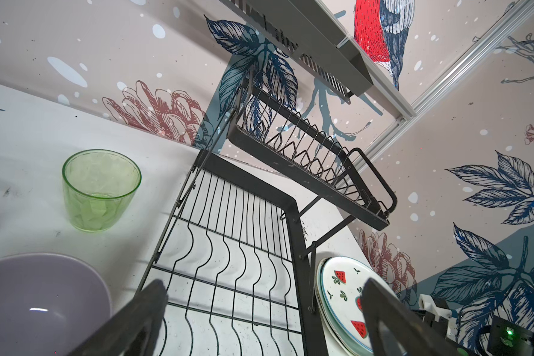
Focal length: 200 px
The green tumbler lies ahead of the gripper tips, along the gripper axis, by 21.3 cm.
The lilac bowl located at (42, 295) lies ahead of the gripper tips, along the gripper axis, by 5.9 cm.
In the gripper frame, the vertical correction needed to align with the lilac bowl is 9.0 cm down.
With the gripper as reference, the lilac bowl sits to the left.
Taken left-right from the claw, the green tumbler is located 23.9 cm to the left.
